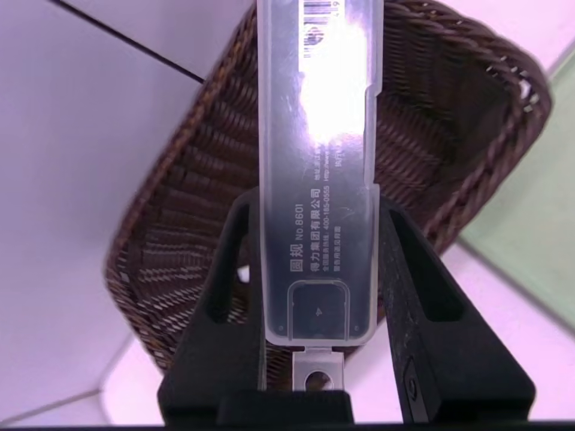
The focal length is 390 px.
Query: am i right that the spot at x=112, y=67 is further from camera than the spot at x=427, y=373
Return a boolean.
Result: true
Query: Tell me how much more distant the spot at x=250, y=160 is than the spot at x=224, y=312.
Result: 23.5 cm
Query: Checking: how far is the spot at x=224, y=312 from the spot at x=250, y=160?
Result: 24.7 cm
